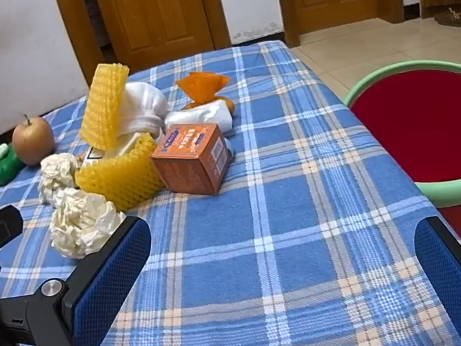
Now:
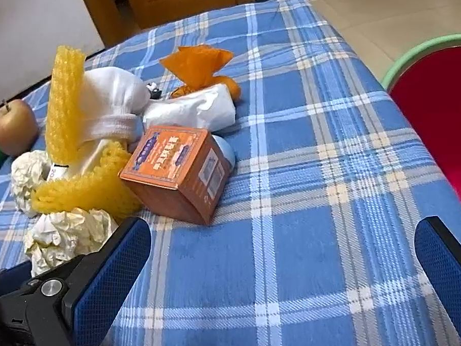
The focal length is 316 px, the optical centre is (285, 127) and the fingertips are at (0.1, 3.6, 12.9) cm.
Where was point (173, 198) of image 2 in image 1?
[193, 169]
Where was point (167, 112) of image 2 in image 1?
[183, 118]
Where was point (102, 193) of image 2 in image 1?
[134, 171]
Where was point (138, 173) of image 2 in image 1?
[167, 152]
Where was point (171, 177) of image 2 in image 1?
[193, 151]
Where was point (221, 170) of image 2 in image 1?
[225, 155]
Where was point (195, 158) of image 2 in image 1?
[209, 140]
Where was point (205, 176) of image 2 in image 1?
[215, 155]
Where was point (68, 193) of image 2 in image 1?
[107, 170]
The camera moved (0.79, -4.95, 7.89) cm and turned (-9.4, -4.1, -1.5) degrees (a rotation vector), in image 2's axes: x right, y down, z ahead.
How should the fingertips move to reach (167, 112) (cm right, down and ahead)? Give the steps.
Match in image 1: (183, 118)
Lens distortion: small
With the camera's turn undone = (183, 118) rotated by (9.4, 4.1, 1.5) degrees = (207, 64)
Disparity in y = 64 - 112 = -48 px
Pixels from centre = 64 - 127 = -63 px
Depth = (focal length × move down - pixels from centre × move ahead) / disparity = (316 × (-4.95) - (-63) × 7.89) / (-48) = (-1564.2 - (-497.07)) / (-48) = -1067.13 / (-48) = 22.2 cm
Right of the camera ≈ -8.7 cm
Down from the camera ≈ -1.1 cm
From the fingertips = (right, down, depth) - fingertips = (-8.7, -1.1, 22.2) - (0.1, 3.6, 12.9) = (-8.8, -4.7, 9.3) cm
Between the fingers? no
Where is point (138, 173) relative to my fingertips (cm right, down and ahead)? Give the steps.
Match in image 1: (167, 152)
Lens distortion: significant, but it mostly cancels in the depth
With the camera's turn undone = (167, 152) rotated by (9.4, 4.1, 1.5) degrees = (192, 97)
Disparity in y = 97 - 173 = -76 px
Pixels from centre = 97 - 127 = -30 px
Depth = (focal length × move down - pixels from centre × move ahead) / disparity = (316 × (-4.95) - (-30) × 7.89) / (-76) = (-1564.2 - (-236.7)) / (-76) = -1327.5 / (-76) = 17.5 cm
Right of the camera ≈ -8.9 cm
Down from the camera ≈ 2.7 cm
From the fingertips = (right, down, depth) - fingertips = (-8.9, 2.7, 17.5) - (0.1, 3.6, 12.9) = (-9.0, -0.9, 4.6) cm
Between the fingers? no
